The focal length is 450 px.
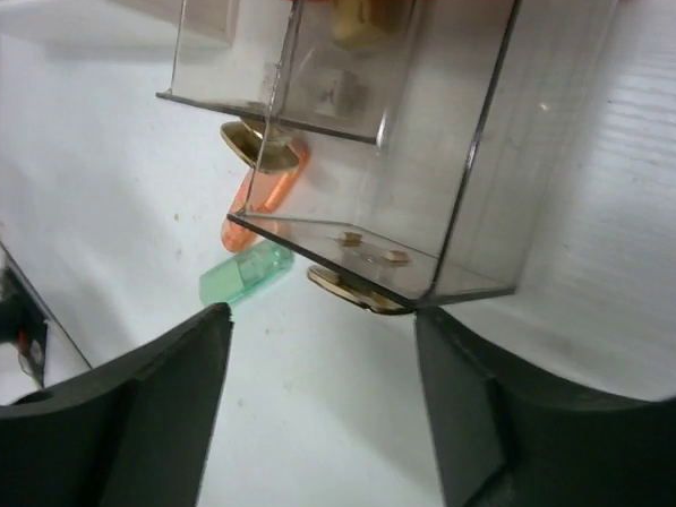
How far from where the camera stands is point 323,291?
0.240 meters

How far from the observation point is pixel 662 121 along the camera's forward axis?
0.460 feet

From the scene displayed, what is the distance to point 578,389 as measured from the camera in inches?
2.98

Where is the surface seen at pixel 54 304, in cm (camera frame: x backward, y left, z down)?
(-52.2, 33.4, 6.1)

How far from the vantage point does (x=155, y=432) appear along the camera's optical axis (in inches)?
3.48

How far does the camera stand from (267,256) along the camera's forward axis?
0.851 ft

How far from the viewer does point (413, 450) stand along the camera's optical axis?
20.9cm

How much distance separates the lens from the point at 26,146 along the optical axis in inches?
21.83

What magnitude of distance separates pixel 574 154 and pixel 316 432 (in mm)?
191

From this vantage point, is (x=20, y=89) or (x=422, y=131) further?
(x=20, y=89)

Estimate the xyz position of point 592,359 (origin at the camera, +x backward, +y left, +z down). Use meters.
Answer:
(-0.158, -0.091, 0.038)

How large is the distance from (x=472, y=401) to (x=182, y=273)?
284 mm

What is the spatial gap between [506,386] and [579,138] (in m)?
0.115

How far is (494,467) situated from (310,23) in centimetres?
22.6

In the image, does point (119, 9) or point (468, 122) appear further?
point (119, 9)

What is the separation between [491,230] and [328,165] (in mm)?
92

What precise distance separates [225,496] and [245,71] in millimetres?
287

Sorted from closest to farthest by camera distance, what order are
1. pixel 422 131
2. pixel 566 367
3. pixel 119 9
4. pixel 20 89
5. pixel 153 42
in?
1. pixel 566 367
2. pixel 422 131
3. pixel 119 9
4. pixel 153 42
5. pixel 20 89

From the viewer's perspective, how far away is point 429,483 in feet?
0.673

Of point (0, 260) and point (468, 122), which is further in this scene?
point (0, 260)

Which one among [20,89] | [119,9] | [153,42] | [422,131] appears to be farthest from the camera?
[20,89]

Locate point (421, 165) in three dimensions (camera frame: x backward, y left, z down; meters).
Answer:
(-0.197, -0.037, -0.039)

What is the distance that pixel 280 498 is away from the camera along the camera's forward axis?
0.904 feet
